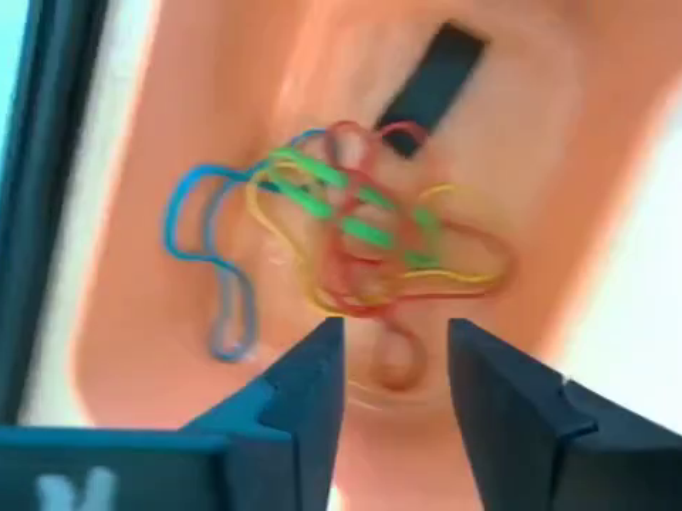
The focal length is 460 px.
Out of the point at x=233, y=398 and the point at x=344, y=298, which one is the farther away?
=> the point at x=344, y=298
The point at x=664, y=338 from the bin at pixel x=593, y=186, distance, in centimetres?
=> 6.9 cm
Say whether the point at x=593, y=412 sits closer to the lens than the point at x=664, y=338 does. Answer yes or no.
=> yes
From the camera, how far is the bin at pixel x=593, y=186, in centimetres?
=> 18.1 cm
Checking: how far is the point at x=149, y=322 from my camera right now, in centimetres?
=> 16.3 cm
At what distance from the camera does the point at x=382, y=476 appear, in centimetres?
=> 16.7 cm
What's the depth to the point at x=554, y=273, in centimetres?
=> 18.8 cm
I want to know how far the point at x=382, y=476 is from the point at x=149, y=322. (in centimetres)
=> 10.1 cm
